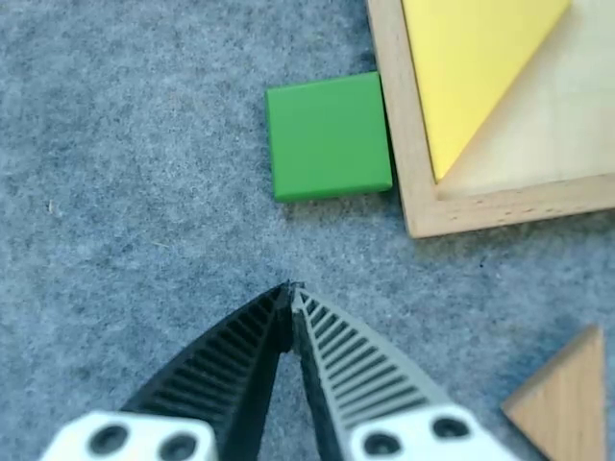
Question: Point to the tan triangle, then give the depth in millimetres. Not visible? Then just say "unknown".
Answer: column 562, row 404, 113mm

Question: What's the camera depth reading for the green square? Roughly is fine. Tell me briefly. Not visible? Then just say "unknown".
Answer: Estimated at 123mm.

